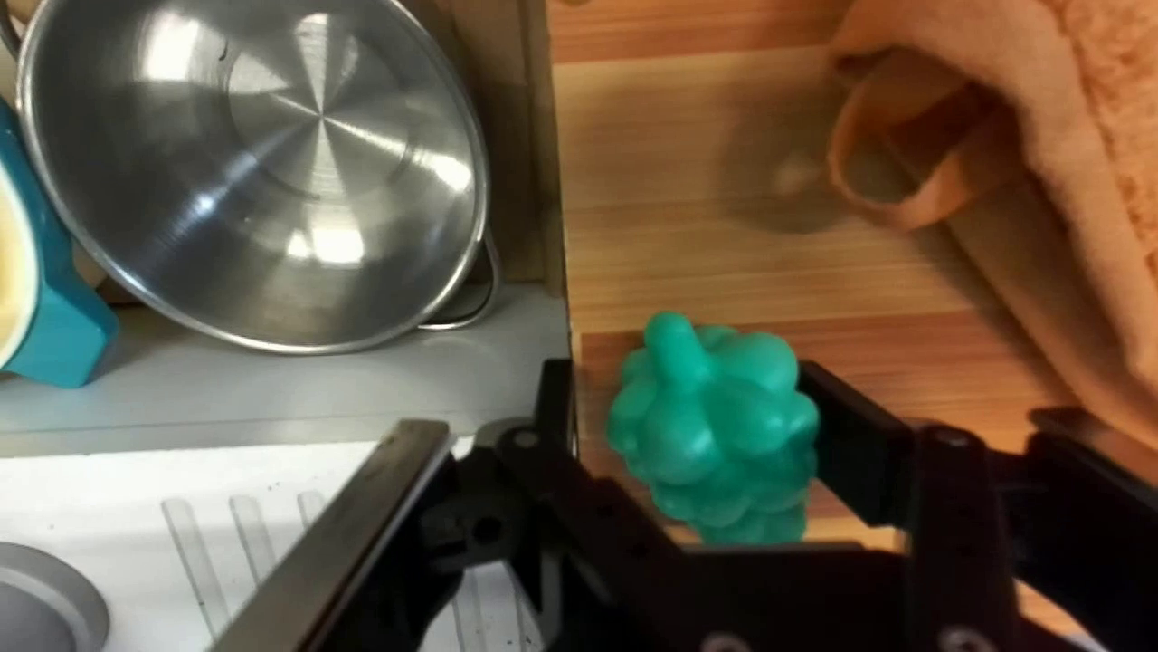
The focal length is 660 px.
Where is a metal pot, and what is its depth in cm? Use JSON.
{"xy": [262, 181], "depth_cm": 21.8}
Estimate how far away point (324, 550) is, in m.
0.089
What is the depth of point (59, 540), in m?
0.185
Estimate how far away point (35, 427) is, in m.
0.188
